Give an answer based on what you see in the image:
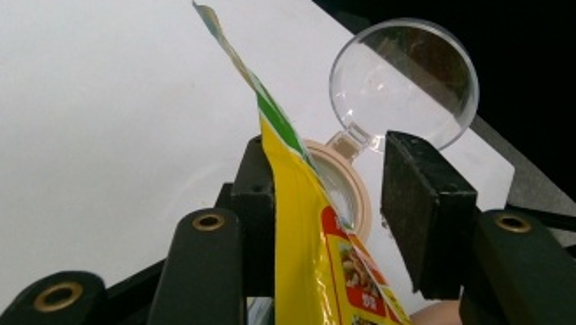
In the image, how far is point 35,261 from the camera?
23.6cm

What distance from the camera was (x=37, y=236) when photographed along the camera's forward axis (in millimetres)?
242

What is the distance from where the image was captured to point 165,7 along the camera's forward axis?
14.35 inches

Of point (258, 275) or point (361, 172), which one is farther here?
point (361, 172)

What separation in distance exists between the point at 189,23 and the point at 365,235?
0.268 meters

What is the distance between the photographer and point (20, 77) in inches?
11.14

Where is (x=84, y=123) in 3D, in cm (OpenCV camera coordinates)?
(-15.1, -2.9, 28.5)

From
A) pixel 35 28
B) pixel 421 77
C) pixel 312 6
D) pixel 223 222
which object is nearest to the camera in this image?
pixel 223 222

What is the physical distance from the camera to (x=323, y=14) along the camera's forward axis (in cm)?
44.7

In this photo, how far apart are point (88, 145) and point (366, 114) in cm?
20.0

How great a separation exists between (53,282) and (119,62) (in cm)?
29.7

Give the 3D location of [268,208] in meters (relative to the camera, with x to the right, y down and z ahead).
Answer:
(-0.004, 0.010, 0.079)

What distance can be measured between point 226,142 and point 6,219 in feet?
0.519

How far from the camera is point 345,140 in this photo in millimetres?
239

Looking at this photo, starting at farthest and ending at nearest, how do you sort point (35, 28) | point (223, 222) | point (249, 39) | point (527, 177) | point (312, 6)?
1. point (527, 177)
2. point (312, 6)
3. point (249, 39)
4. point (35, 28)
5. point (223, 222)

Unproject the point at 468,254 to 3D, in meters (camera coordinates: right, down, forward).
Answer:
(0.038, 0.019, 0.078)

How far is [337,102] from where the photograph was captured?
22.0cm

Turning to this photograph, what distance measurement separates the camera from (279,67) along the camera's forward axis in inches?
15.11

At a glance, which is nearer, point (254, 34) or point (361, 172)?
point (361, 172)

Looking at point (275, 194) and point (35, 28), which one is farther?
point (35, 28)

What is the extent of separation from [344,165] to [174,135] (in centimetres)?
14.7

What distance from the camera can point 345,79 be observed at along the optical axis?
211 millimetres

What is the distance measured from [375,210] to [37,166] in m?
0.268
